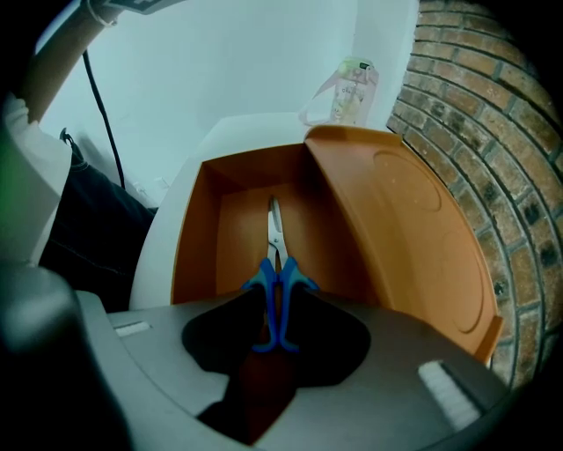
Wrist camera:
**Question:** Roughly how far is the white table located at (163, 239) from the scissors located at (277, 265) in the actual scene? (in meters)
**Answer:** 0.154 m.

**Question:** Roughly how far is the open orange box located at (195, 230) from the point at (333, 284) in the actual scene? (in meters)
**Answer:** 0.132 m.

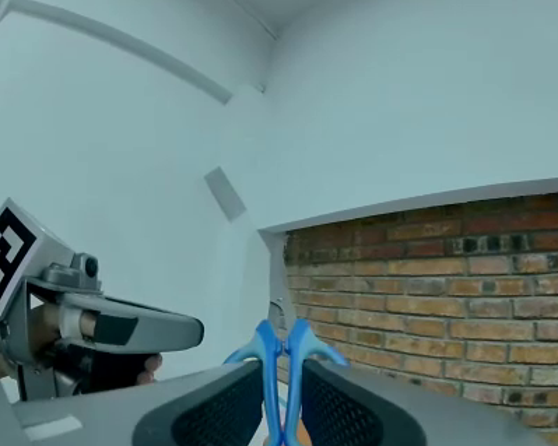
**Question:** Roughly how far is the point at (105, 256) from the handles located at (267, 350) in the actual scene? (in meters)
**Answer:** 0.784 m.

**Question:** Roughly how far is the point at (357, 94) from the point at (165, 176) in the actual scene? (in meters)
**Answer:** 0.824 m.

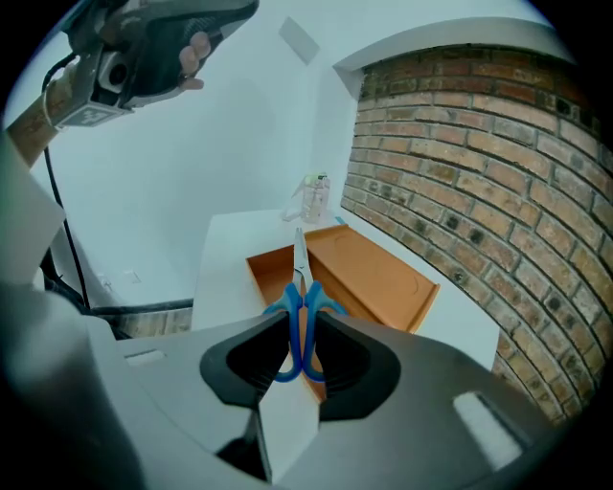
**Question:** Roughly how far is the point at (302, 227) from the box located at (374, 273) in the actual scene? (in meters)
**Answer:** 0.314 m.

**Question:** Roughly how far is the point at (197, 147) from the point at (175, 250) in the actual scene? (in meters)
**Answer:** 0.470 m.

